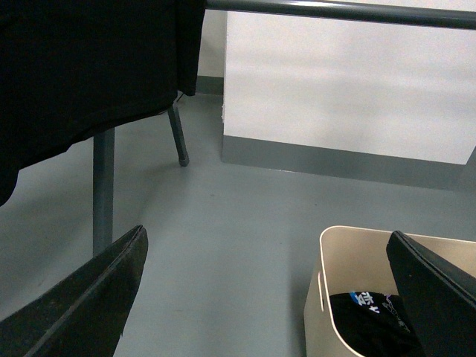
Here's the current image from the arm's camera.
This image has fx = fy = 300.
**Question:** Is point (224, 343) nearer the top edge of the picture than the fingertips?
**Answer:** No.

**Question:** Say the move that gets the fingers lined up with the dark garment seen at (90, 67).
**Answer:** The move is 193 millimetres left and 8 millimetres up.

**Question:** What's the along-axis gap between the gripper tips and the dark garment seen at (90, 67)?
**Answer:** 311 millimetres forward.

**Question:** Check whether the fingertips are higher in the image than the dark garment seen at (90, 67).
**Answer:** No.

